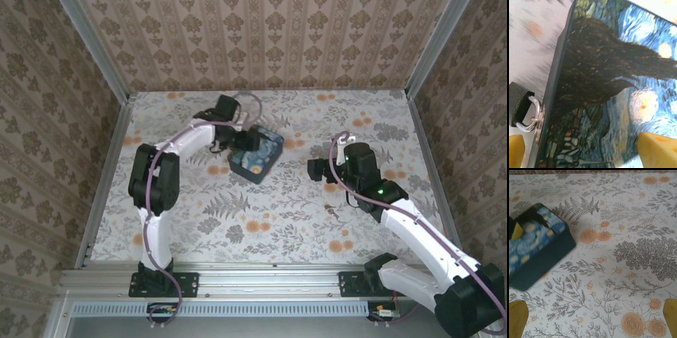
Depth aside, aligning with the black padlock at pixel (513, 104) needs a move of 2.1 inches left and 0.4 inches up.
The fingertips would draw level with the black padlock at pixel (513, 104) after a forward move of 1.0 inches.
